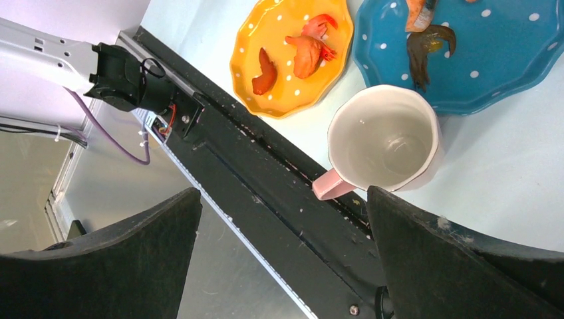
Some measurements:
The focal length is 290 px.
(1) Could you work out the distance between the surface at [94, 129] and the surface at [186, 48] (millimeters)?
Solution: 365 millimeters.
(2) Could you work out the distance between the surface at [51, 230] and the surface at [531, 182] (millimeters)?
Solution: 1056 millimeters.
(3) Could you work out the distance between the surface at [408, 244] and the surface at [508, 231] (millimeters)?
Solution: 222 millimeters.
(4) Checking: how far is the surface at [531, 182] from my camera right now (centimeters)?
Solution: 24.8 centimeters.
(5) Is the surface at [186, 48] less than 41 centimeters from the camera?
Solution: No.
